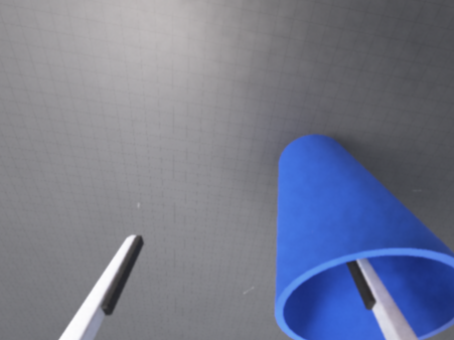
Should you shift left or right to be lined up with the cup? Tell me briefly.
That's right.
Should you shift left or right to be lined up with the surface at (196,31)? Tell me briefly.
That's left.
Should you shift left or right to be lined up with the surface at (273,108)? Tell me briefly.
That's right.
